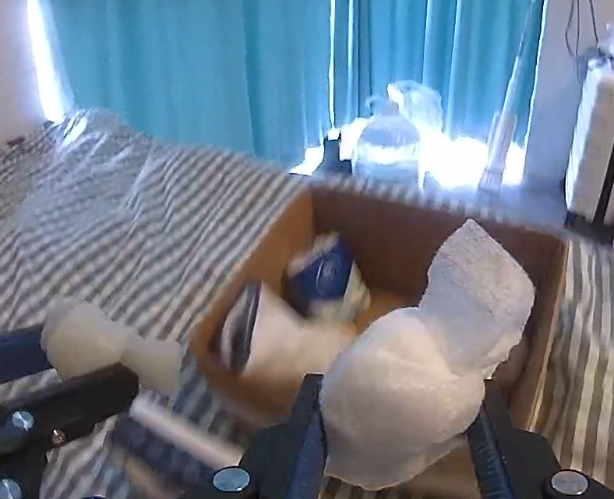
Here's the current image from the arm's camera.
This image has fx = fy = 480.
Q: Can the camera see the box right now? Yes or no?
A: Yes.
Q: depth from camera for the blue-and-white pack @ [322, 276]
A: The distance from the camera to the blue-and-white pack @ [322, 276] is 39.5 cm.
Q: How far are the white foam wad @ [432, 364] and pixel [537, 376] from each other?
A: The actual distance between the white foam wad @ [432, 364] and pixel [537, 376] is close to 20.5 cm.
